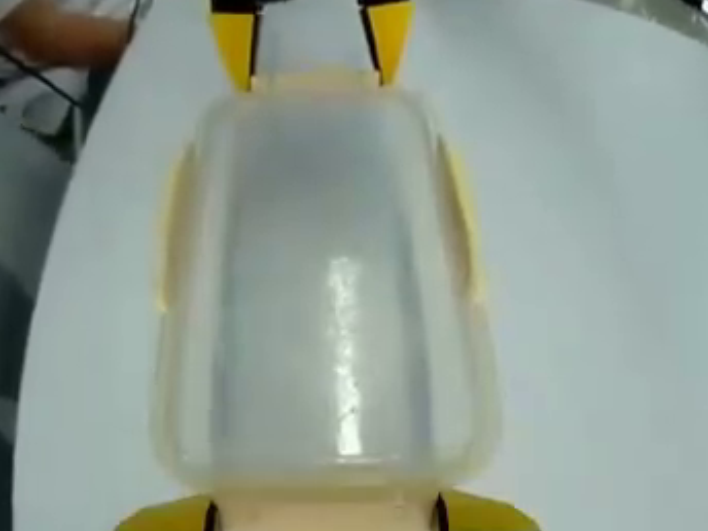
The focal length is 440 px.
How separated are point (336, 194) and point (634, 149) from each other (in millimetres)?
302

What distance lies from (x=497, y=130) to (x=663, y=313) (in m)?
0.190

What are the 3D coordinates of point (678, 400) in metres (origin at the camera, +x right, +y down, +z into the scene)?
(0.221, 0.086, 0.224)

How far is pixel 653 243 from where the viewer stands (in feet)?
0.930

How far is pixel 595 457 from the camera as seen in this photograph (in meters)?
0.207

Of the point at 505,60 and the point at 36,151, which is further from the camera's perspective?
the point at 505,60

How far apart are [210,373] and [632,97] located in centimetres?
48.1

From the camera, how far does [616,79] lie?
394 millimetres

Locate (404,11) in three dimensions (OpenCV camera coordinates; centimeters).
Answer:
(2.5, -11.8, 17.7)

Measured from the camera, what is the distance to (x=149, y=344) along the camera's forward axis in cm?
22.9

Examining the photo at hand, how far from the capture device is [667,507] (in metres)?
0.189

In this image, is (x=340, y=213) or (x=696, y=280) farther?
(x=696, y=280)

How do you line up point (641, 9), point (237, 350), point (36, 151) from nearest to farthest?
point (237, 350)
point (36, 151)
point (641, 9)

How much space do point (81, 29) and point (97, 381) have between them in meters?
0.566

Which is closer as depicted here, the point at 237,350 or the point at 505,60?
the point at 237,350

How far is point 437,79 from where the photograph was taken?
35.5 centimetres

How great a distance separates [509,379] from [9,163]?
0.399 meters

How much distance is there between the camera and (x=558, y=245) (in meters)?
0.275

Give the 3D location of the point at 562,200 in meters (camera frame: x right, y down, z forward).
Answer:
(0.155, -0.049, 0.295)

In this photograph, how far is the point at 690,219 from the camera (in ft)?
0.988

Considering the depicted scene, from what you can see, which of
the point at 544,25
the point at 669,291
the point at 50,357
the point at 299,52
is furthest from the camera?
the point at 544,25

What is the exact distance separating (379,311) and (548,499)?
0.466 feet

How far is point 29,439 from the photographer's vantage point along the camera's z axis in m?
0.194
